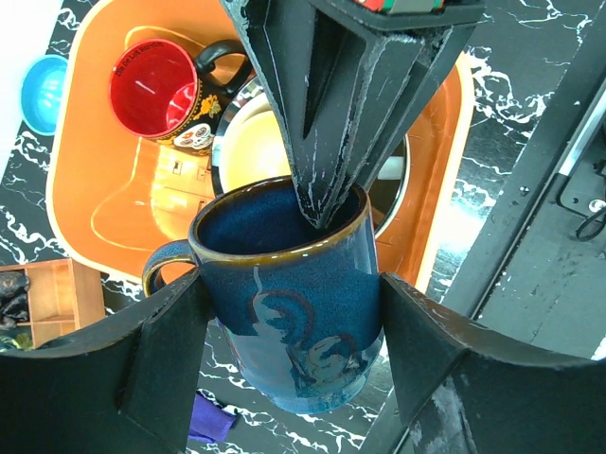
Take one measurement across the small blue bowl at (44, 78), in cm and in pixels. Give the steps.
Physical size: about 11.3 cm
Edges: (35, 131), (48, 55)
Apparent size = sqrt((48 - 35)^2 + (131 - 55)^2) = 77 px
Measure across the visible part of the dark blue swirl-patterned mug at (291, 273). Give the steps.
Physical size: about 8.4 cm
Edges: (209, 203), (379, 348)
Apparent size = sqrt((379 - 209)^2 + (348 - 203)^2) = 223 px
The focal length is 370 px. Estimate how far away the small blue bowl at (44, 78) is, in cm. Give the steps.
Depth = focal length * physical size / apparent size = 370 * 11.3 / 77 = 54.3 cm
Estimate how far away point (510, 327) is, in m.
0.417
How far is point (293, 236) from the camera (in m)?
0.167
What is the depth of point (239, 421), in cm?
51.1
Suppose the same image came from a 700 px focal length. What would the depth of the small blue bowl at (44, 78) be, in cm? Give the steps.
Depth = focal length * physical size / apparent size = 700 * 11.3 / 77 = 102.7 cm
